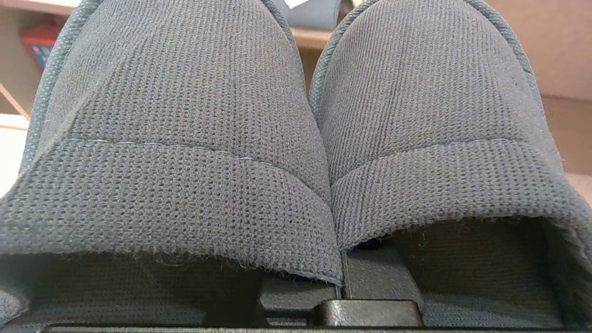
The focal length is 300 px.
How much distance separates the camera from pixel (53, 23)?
Looks like 705 millimeters.
